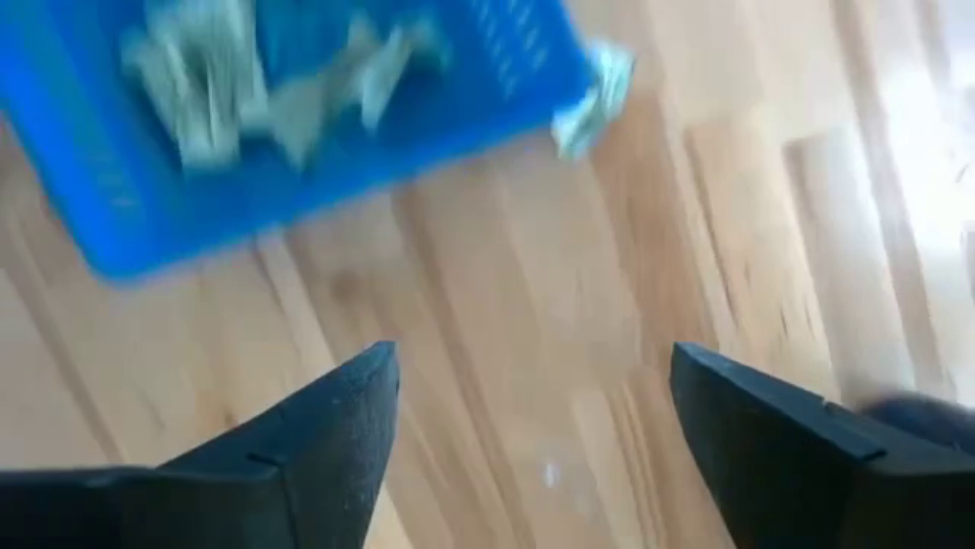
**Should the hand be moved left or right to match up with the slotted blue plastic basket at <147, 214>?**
left

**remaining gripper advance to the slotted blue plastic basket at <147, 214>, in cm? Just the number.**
7.5

